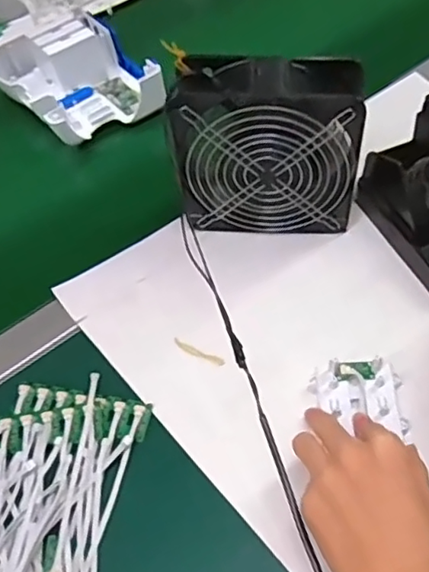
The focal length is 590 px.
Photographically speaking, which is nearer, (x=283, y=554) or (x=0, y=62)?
(x=283, y=554)

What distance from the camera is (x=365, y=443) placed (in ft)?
1.104

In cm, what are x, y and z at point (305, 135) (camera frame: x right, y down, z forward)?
(7.1, -11.6, 46.5)

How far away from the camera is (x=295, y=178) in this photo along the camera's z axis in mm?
500

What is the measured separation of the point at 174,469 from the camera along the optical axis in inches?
16.81

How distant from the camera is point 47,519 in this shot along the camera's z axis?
405 millimetres

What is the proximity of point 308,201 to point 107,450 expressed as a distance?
266mm

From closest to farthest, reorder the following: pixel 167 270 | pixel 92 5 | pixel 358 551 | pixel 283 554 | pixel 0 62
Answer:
1. pixel 358 551
2. pixel 283 554
3. pixel 167 270
4. pixel 0 62
5. pixel 92 5

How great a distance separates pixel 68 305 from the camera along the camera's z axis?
52.1 cm

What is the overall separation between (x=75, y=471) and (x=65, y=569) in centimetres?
6.6

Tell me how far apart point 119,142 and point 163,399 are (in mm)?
347

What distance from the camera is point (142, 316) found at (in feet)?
1.677

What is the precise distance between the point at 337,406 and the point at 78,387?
0.203 meters

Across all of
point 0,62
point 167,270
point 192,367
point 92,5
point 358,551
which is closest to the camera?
point 358,551

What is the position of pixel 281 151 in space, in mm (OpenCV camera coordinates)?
(55, -108, 480)

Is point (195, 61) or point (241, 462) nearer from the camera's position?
point (241, 462)

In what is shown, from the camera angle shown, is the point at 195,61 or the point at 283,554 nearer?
the point at 283,554

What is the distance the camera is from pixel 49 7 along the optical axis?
2.743 feet

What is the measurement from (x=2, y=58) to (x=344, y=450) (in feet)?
1.989

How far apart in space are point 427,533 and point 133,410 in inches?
9.13

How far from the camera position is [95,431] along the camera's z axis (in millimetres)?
440

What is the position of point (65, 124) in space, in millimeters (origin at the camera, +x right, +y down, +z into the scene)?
(-150, -163, 630)

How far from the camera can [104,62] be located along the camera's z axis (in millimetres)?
726
